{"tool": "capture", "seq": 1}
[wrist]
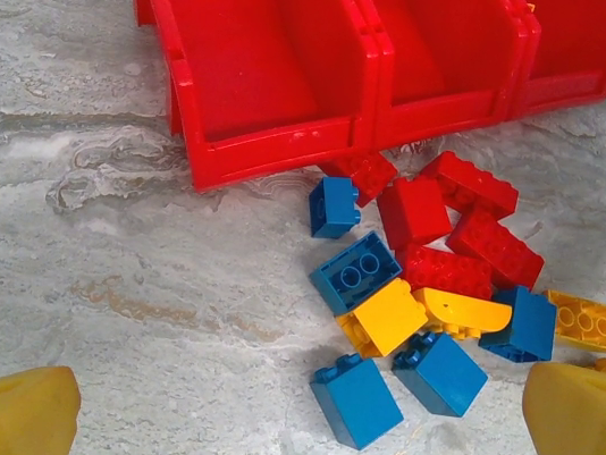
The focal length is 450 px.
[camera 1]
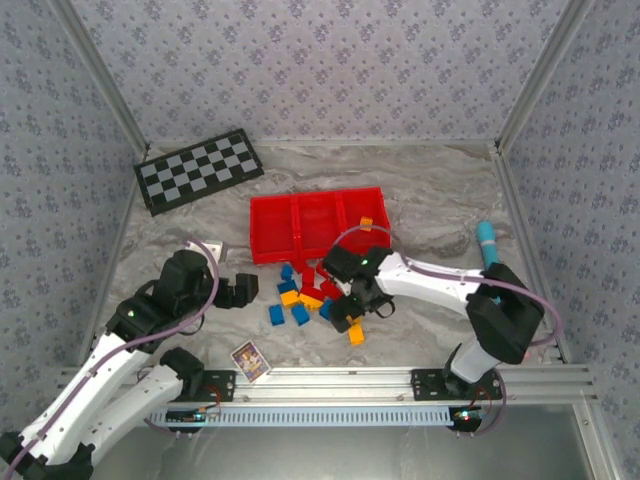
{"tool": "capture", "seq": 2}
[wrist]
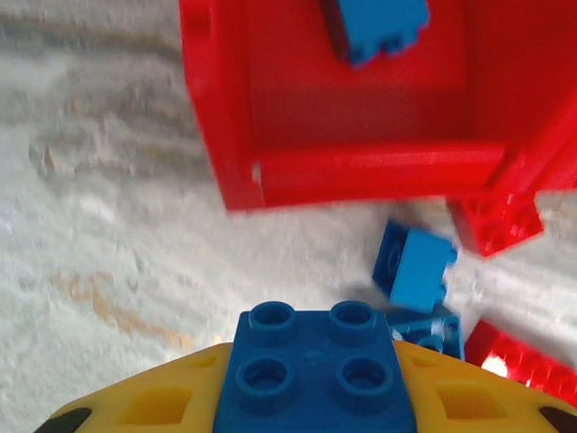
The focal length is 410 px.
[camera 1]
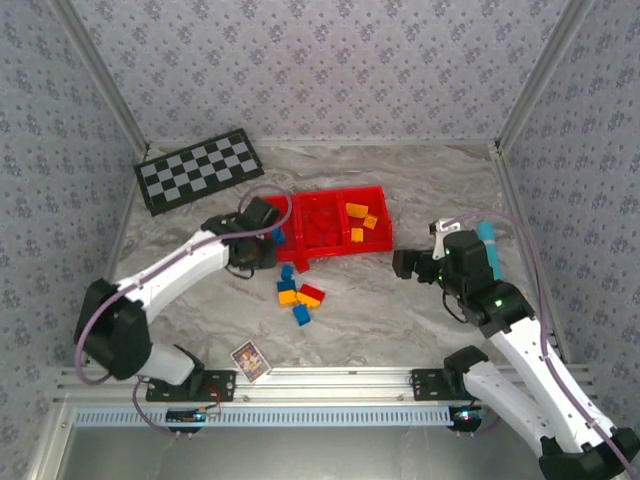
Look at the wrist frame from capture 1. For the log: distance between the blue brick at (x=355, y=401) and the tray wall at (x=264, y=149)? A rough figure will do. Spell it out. Fifteen centimetres.
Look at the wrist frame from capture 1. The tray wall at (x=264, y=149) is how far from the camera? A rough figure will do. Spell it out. Twenty-seven centimetres.
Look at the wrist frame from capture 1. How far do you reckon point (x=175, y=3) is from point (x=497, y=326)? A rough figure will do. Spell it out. Thirty-two centimetres.
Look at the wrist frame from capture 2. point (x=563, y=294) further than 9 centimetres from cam Yep.
